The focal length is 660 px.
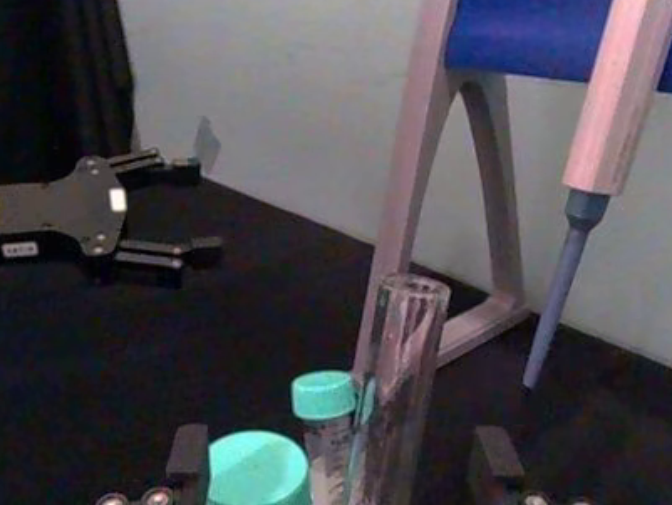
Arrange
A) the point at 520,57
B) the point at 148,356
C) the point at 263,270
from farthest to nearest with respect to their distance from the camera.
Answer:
the point at 263,270, the point at 148,356, the point at 520,57

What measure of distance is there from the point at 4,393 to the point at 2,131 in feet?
2.042

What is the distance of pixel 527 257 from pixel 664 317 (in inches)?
4.24

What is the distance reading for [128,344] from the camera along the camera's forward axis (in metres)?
0.486

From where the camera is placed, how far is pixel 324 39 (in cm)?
62.7

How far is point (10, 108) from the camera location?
926mm

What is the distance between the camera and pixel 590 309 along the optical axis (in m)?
0.491

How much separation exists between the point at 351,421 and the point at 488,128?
10.22 inches

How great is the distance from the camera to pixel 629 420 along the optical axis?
1.319 feet

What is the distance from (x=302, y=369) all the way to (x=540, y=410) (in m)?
0.156

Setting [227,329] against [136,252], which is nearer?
[136,252]

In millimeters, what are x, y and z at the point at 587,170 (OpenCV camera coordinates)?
(106, -35, 280)

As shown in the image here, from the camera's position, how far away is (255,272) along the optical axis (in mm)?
601

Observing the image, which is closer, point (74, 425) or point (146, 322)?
point (74, 425)

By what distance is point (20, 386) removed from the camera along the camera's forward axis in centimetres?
43.6

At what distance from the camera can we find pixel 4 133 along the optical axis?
0.930 meters

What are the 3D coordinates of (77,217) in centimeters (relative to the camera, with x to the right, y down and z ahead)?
(-14.5, -2.0, 36.5)
